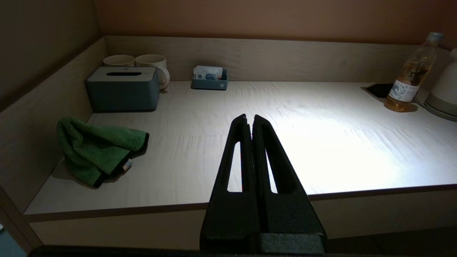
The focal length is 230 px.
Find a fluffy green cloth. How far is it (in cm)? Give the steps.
Location: (99, 146)
Endpoints: (92, 186), (103, 126)
Apparent span = sqrt((103 - 92)^2 + (186 - 126)^2) = 61 px
Physical span ≈ 10.8 cm
Depth = focal length * physical span / apparent span = 230 * 10.8 / 61 = 40.7 cm
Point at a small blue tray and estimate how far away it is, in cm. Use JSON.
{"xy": [200, 84], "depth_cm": 75.9}
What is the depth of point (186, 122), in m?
0.60
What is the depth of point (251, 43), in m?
0.77
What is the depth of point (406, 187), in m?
0.46
